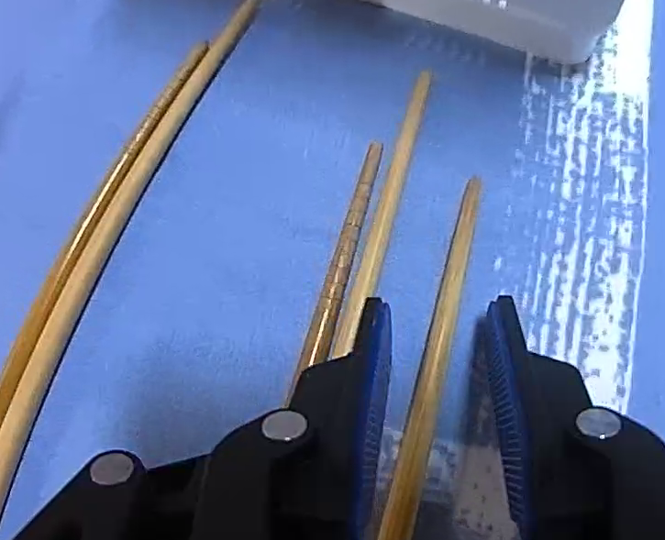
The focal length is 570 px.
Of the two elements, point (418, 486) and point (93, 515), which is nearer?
point (93, 515)

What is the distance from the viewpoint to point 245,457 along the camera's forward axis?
8.0 cm

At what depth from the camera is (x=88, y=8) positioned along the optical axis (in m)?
0.182

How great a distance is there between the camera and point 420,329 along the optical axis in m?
0.133

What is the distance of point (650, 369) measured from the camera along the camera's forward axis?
121 millimetres

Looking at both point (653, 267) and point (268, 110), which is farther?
point (268, 110)

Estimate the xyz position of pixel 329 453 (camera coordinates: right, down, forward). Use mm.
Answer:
(-1, 28, 84)

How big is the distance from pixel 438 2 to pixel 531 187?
60 mm

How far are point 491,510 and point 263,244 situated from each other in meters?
0.086

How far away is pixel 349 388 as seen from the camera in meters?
0.097

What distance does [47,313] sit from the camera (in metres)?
0.145

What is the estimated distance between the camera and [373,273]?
5.44 inches

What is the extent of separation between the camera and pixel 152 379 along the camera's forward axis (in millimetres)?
138

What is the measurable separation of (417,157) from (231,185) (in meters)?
0.051

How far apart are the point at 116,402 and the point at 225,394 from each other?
0.031 metres

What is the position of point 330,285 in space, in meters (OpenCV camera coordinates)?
(-0.001, 0.004, 0.139)

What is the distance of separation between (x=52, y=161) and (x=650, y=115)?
0.184m

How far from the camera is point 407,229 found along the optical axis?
140mm

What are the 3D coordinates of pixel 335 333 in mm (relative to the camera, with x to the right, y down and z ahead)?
(0, 15, 136)

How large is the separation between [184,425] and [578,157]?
12.4cm

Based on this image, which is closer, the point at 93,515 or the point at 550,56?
the point at 93,515

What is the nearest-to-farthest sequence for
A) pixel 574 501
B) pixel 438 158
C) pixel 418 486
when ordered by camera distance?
pixel 574 501
pixel 418 486
pixel 438 158

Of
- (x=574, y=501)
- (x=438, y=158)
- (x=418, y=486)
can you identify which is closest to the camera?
(x=574, y=501)
